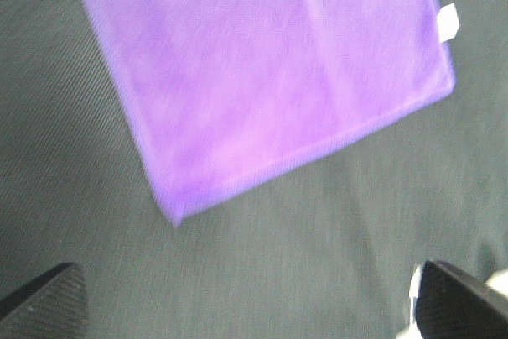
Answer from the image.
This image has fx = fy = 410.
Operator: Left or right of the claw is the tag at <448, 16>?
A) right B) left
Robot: A
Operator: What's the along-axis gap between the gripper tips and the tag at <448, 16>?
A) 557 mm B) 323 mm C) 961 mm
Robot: B
